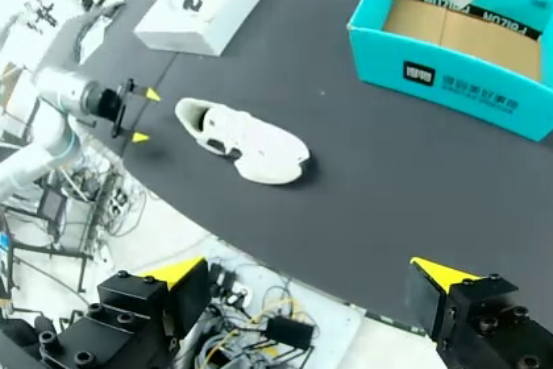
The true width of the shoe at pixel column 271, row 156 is 9.0 cm.
